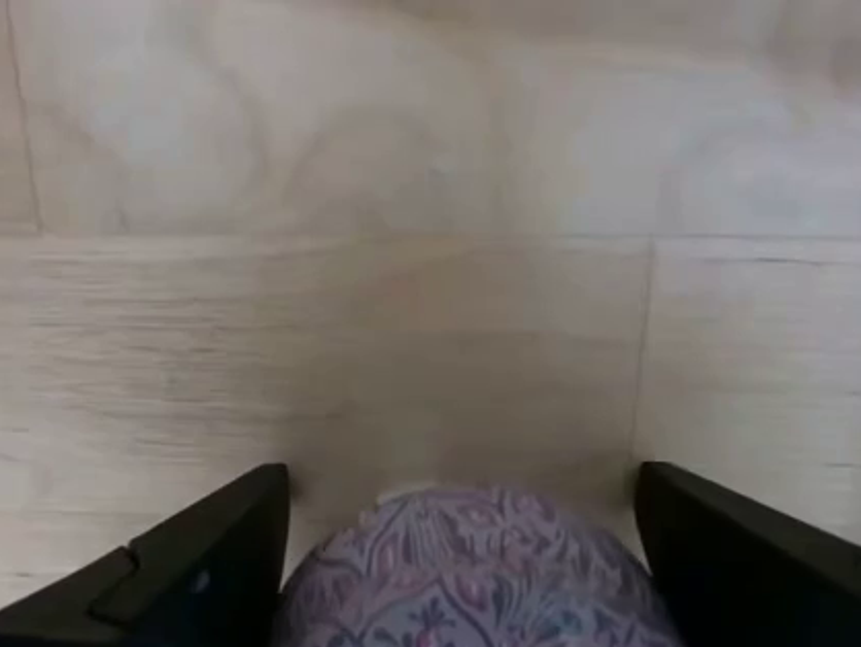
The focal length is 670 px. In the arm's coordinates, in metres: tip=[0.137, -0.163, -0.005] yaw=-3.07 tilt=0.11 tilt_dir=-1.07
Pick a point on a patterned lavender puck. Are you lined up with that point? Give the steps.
Patterned lavender puck: pixel (485, 606)
Where the gripper would land: (460, 490)
Error right in the picture: about 0.001 m
Error up in the picture: about 0.001 m
Picture right, in the arm's axes = (cos(yaw), sin(yaw)) = (cos(-3.07), sin(-3.07)) = (-0.997, -0.072)
Picture up, in the arm's axes = (-sin(yaw), cos(yaw)) = (0.072, -0.997)
Move = error right * picture right + error up * picture up = 0.001 * (-0.997, -0.072) + 0.001 * (0.072, -0.997) = (-0.001, -0.001) m
New position = tip + move = (0.137, -0.163) + (-0.001, -0.001) = (0.136, -0.164) m
Distance to move = sqrt((-0.001)^2 + (-0.001)^2) = 0.001 m
Lined up (within 0.02 m)? 0.001 < 0.02, so yes
